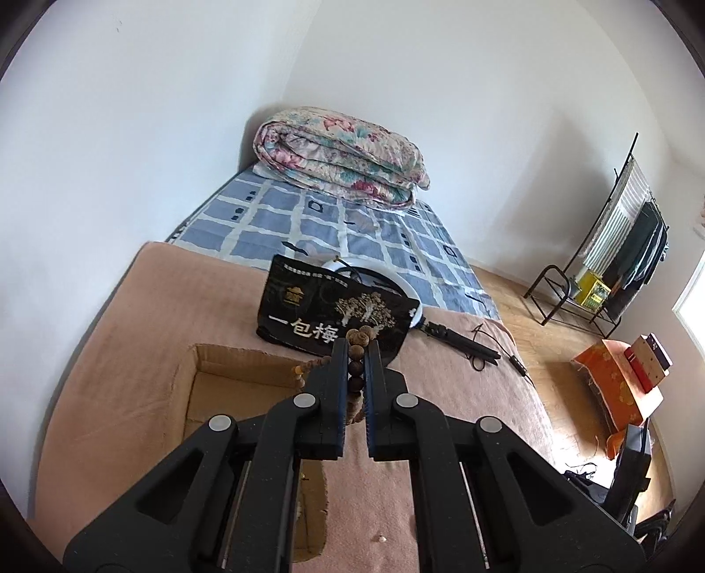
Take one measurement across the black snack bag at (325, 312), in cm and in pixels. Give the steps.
Actual size ≈ 23.1 cm
Opposite edges: (262, 294), (405, 336)
Size in the image = √((405 - 262)² + (336 - 294)²) = 149 px
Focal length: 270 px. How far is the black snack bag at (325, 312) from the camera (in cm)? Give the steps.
Distance = focal length · actual size / size in the image = 270 · 23.1 / 149 = 41.9 cm
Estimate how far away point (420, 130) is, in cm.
135.6
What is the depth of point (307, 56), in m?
1.065
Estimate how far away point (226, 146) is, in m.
0.747
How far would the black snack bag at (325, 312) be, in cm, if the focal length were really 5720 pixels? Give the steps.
Distance = focal length · actual size / size in the image = 5720 · 23.1 / 149 = 886.8 cm
